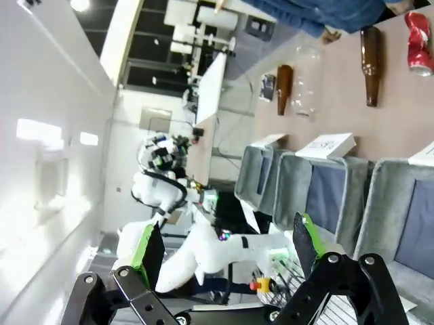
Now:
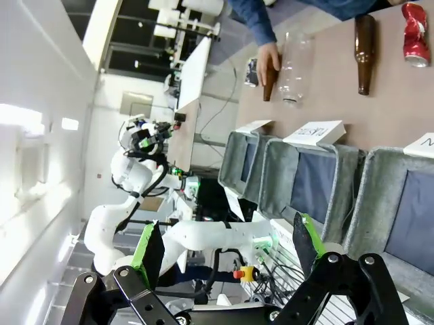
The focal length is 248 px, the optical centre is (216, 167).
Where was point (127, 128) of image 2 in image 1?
[146, 146]
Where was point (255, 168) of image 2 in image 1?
[270, 181]
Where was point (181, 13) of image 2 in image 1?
[196, 28]
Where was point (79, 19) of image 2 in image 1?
[95, 35]
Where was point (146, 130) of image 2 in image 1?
[164, 148]
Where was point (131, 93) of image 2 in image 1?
[150, 109]
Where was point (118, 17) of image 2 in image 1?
[134, 33]
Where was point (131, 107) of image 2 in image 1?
[150, 123]
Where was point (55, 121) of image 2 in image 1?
[74, 136]
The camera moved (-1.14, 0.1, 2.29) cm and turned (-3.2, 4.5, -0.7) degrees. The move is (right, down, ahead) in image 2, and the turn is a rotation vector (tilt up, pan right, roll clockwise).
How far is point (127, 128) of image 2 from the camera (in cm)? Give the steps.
Match in image 1: (146, 146)
Lens distortion: too large to triangulate
Estimated depth ≈ 89.1 cm
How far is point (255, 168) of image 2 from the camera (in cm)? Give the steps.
Match in image 1: (270, 181)
Lens distortion: small
With the camera's turn undone = (270, 181) rotated by (3.2, -4.5, 0.7) degrees = (250, 168)
Disparity in x = 250 − 255 = -5 px, too small to triangulate
Estimated depth ≈ 74.8 cm
